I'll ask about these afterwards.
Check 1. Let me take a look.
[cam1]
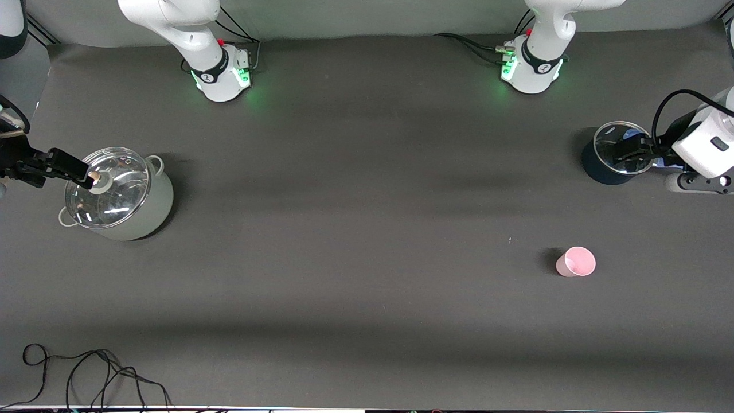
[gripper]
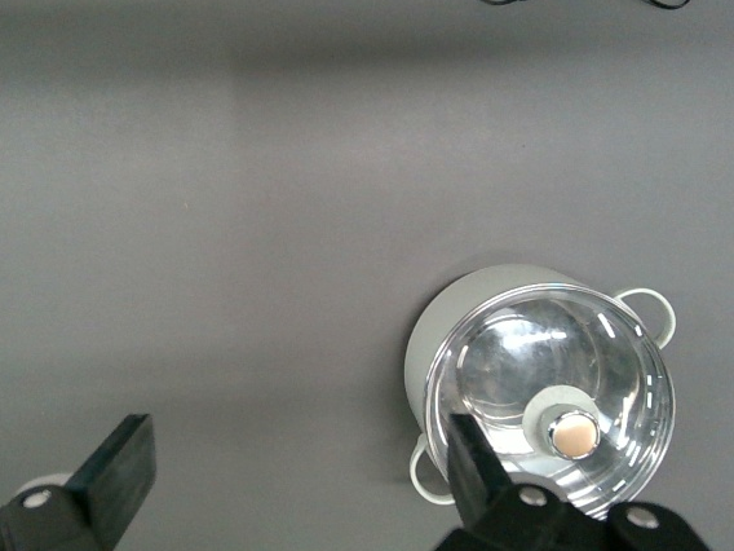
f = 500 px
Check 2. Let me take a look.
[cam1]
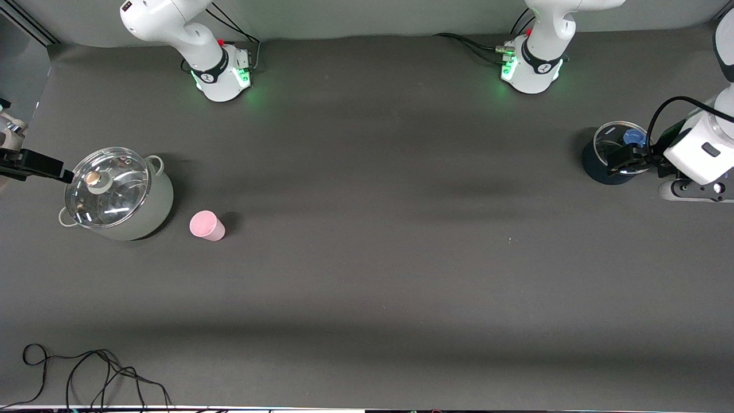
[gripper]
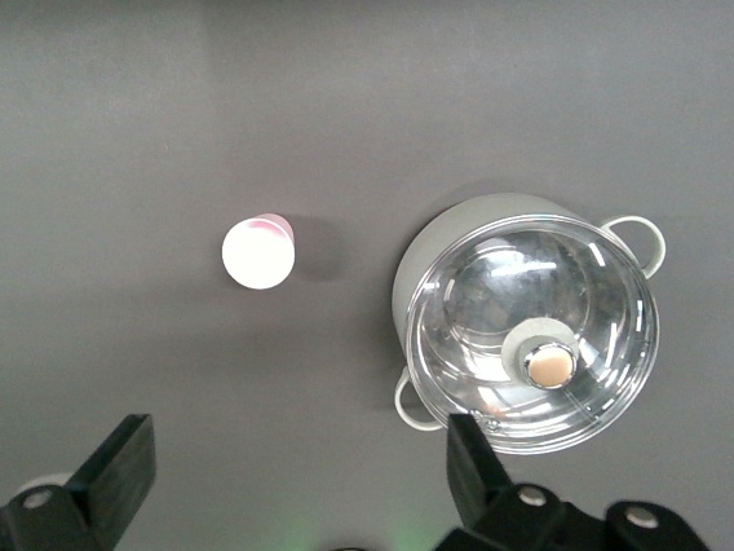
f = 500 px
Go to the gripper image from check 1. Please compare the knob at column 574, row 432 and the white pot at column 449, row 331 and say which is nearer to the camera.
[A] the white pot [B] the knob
[B] the knob
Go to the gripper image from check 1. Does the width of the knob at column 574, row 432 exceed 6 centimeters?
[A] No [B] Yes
[A] No
